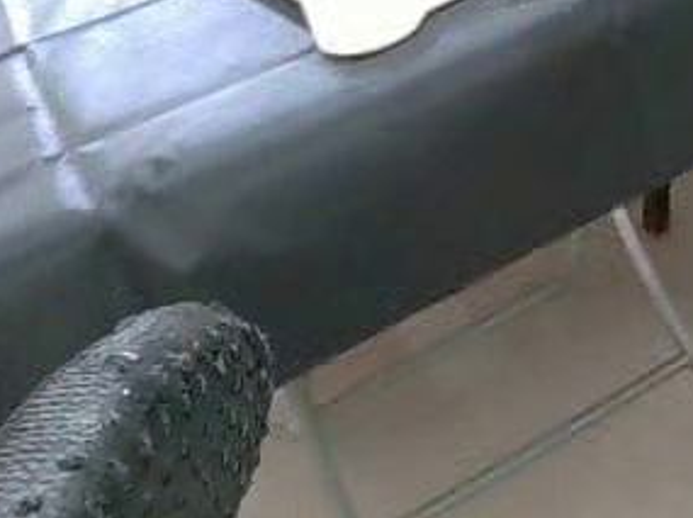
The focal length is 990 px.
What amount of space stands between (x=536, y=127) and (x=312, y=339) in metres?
0.147

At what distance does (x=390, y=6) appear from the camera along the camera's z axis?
19.48 inches

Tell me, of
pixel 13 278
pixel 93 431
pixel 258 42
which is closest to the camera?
pixel 93 431

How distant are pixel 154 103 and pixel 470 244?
17.2 centimetres

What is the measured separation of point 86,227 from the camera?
431 millimetres

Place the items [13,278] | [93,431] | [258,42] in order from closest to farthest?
[93,431] → [13,278] → [258,42]

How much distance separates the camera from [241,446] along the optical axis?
0.327 feet

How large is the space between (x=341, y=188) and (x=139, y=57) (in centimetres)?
18.6

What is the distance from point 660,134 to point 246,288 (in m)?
0.220

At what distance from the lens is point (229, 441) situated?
96 millimetres

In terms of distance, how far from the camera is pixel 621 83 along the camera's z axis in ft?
1.565

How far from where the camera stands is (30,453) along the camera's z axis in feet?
0.236

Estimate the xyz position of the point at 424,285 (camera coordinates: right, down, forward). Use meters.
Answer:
(0.038, 0.013, 0.479)

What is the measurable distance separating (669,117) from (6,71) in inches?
15.43

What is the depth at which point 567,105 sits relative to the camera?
1.550 ft

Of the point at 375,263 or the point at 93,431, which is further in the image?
the point at 375,263

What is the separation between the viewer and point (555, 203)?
0.484 m

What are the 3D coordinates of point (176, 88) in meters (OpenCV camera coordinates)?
(-0.084, -0.086, 0.518)

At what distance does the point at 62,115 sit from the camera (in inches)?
20.92

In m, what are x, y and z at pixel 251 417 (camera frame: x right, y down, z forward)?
(-0.009, 0.016, 0.102)

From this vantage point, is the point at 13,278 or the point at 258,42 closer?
the point at 13,278

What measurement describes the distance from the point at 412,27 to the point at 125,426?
441 millimetres
